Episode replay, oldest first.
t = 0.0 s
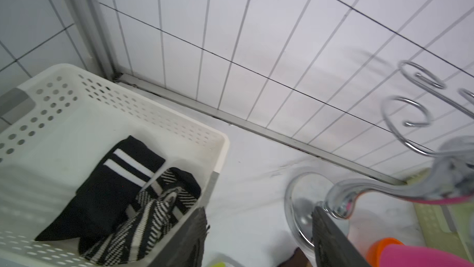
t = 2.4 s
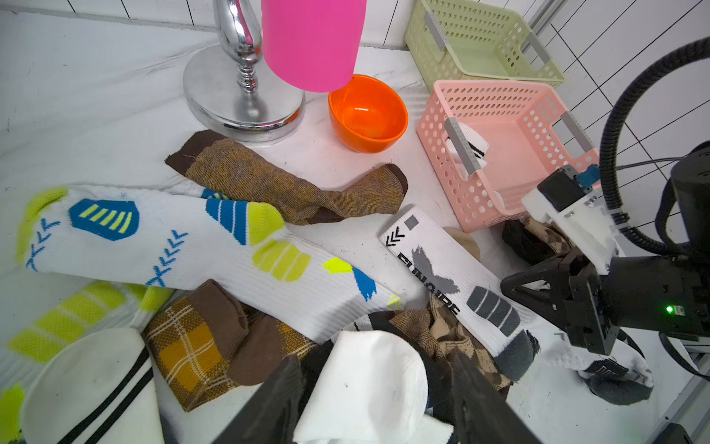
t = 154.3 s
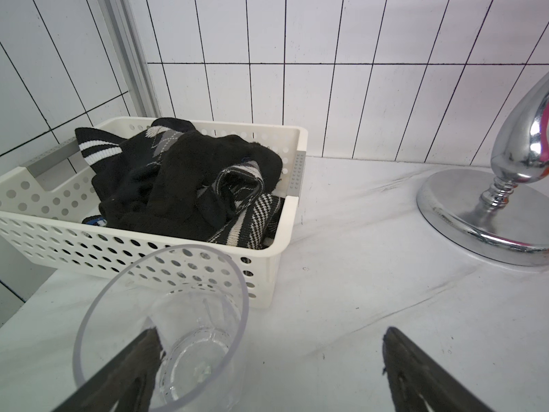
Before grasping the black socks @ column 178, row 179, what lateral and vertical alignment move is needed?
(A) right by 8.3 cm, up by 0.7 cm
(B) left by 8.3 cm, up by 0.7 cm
B

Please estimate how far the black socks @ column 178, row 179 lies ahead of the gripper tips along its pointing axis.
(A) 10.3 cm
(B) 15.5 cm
B

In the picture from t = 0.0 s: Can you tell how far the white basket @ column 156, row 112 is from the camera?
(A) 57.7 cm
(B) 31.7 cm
B

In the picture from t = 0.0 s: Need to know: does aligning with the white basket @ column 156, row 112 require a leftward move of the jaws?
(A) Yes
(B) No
A

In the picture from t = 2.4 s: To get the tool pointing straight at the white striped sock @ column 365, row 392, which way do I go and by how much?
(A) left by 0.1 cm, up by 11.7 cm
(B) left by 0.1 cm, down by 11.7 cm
B

